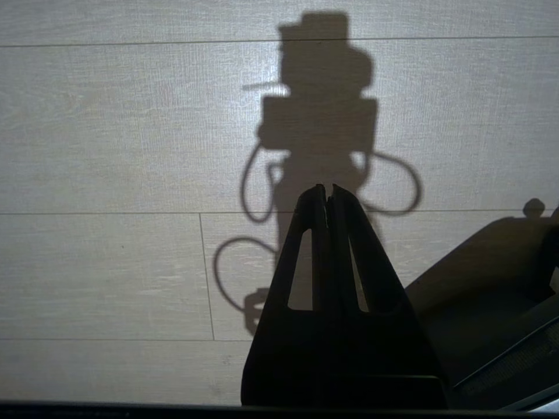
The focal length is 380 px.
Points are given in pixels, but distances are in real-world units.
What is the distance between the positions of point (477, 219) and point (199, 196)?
0.345 metres

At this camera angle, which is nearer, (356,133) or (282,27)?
(282,27)

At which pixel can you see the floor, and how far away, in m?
(66, 146), 0.460 m

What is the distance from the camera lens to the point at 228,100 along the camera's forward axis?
43.1 cm

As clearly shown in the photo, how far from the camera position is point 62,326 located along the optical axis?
552 mm

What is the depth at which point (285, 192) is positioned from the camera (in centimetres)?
46.2

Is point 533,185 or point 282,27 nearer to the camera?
point 282,27

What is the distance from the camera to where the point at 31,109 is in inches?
17.63

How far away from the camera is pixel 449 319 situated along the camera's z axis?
464 millimetres

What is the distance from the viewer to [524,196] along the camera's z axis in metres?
0.448

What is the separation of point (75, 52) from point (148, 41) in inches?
3.27

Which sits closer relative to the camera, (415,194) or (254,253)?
(415,194)

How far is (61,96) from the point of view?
441 millimetres

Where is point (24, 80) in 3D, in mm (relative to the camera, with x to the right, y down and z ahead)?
(-287, -146, 438)

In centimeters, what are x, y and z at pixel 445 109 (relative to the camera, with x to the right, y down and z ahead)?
(18.7, -11.3, 42.0)

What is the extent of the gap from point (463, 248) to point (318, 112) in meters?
0.253

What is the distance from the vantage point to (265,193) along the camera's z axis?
1.522ft

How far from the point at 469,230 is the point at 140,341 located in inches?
18.78
